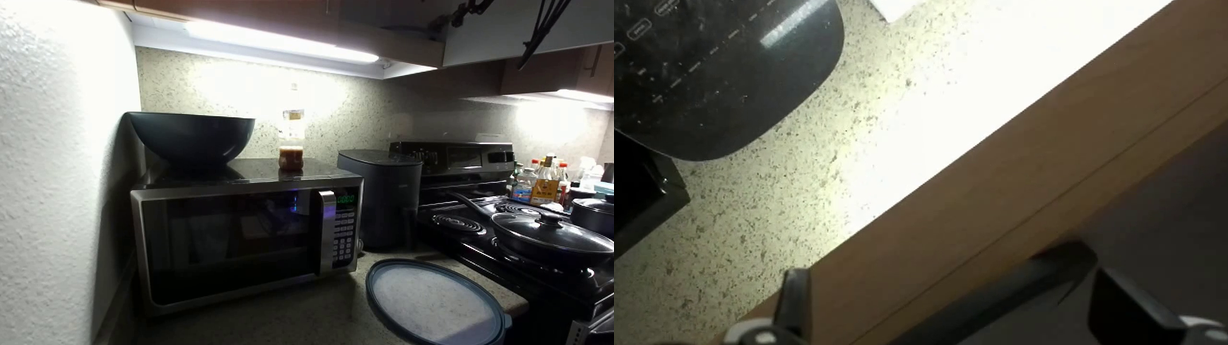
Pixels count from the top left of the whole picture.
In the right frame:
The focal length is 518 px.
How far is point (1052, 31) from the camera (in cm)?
60.9
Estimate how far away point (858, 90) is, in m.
0.654
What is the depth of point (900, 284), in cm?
28.4
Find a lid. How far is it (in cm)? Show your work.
Location: (981, 310)
Edge pixels: (970, 292), (988, 325)
Size in the image = √((988 − 970)² + (325 − 292)²) = 38 px
Physical size ≈ 1.8 cm
Distance = focal length × physical size ÷ size in the image = 518 × 1.8 ÷ 38 = 24.5 cm
